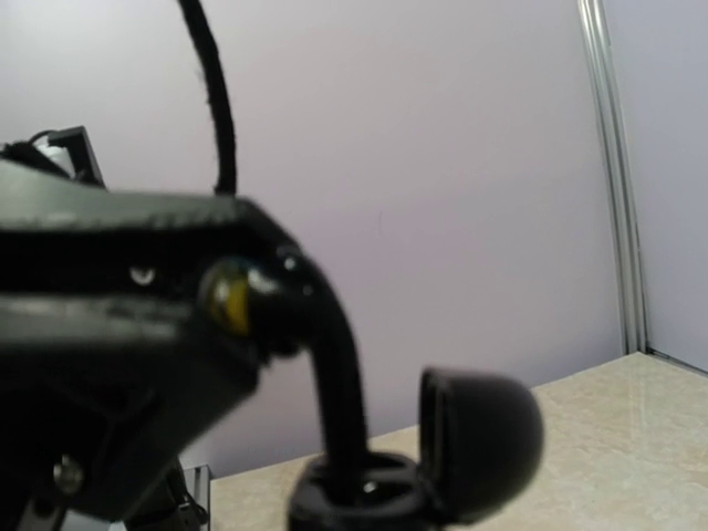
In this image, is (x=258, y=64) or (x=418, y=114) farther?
(x=418, y=114)

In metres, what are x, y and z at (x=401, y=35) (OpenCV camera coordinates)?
(0.075, -0.328, 0.770)

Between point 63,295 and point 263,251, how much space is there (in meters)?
0.030

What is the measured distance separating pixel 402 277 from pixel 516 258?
0.190 meters

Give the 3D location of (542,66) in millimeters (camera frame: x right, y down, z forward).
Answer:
(304, -311, 830)

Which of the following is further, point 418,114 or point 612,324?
point 612,324

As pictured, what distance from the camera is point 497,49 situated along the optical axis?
808 millimetres

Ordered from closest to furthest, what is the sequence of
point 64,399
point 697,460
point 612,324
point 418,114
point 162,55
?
point 64,399
point 697,460
point 162,55
point 418,114
point 612,324

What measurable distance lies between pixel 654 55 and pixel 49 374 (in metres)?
0.890

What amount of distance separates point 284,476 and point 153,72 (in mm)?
562

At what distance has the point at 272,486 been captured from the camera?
699mm

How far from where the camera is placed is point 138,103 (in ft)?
2.309

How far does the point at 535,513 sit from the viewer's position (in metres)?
0.535

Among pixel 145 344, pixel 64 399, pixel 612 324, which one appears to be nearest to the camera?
pixel 145 344

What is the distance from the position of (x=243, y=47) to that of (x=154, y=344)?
2.389 ft

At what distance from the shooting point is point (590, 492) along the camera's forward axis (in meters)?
0.546

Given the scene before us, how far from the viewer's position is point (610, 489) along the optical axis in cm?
54.4

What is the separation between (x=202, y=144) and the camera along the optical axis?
0.730 meters

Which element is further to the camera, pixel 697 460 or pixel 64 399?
pixel 697 460

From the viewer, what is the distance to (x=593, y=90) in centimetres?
85.5

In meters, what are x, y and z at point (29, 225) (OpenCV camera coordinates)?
(-0.051, -0.007, 0.083)

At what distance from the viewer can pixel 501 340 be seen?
0.870 metres

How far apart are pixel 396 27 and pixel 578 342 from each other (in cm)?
58.4
